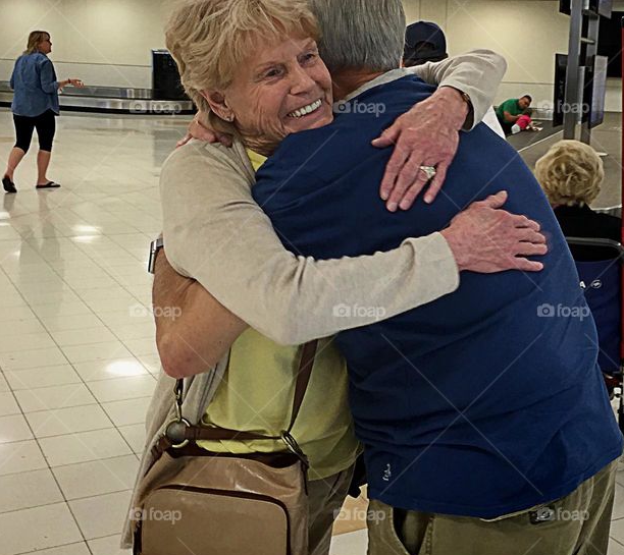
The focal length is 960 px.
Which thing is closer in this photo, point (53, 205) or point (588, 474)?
point (588, 474)

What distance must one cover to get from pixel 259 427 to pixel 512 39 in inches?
1058

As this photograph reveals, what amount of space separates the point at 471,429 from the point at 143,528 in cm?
64

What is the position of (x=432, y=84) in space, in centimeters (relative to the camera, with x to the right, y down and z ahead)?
(24, -38, 186)

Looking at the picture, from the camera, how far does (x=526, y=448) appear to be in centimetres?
147

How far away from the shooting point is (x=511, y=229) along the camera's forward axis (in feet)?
4.71

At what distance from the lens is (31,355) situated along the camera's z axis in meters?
5.81

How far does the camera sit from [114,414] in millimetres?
4927

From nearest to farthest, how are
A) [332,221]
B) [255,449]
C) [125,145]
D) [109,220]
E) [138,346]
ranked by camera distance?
[332,221] < [255,449] < [138,346] < [109,220] < [125,145]

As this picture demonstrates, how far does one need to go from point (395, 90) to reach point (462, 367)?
1.51 feet

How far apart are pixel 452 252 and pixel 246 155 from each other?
44 centimetres

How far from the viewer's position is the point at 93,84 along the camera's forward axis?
98.7ft

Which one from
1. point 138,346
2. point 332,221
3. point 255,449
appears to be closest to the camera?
point 332,221

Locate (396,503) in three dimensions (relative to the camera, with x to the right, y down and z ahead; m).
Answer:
(0.13, 0.36, 1.53)

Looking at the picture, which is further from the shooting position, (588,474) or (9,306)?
(9,306)

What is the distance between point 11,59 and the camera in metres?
30.1

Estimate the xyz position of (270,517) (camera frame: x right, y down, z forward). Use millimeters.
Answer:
(-71, 417, 1677)

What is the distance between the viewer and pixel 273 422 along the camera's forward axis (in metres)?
1.72

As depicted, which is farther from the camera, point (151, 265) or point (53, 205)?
point (53, 205)

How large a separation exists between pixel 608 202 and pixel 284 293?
6851 millimetres

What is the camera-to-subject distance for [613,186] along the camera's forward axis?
8.62 meters

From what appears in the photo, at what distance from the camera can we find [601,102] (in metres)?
11.1

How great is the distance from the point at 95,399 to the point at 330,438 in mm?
3564
